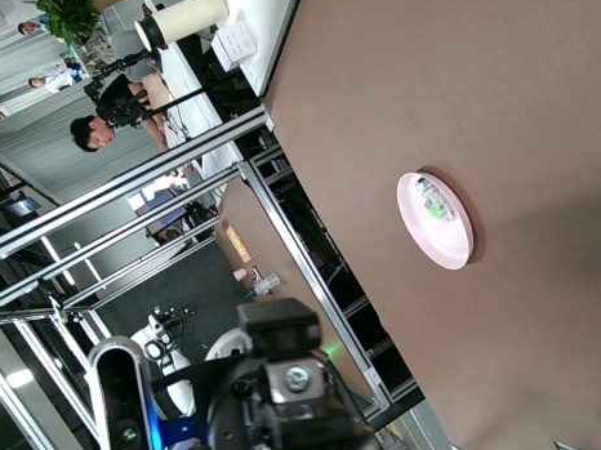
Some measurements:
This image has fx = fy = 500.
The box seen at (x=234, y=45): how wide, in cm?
9.7 cm
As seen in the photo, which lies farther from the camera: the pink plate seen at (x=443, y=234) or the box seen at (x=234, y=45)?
the box
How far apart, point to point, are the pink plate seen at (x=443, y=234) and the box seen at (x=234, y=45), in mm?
740 mm
